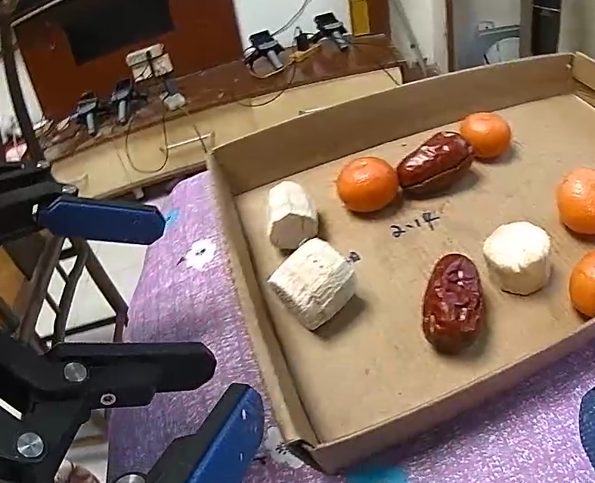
**Verify: the point at x=592, y=322 has smaller depth from the camera than the point at x=206, y=32. Format: JSON**
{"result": true}

**Does the gap between the lens and the point at x=48, y=122 exceed 280 centimetres? Format: JSON**
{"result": false}

**What's the camera depth reading for the point at x=278, y=79, in centimetres? A rough figure will do. Format: JSON**
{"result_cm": 173}

**How far is the point at x=224, y=99 from me, looking through this camera, in centimetres? A rough figure will do. Format: JSON**
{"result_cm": 168}

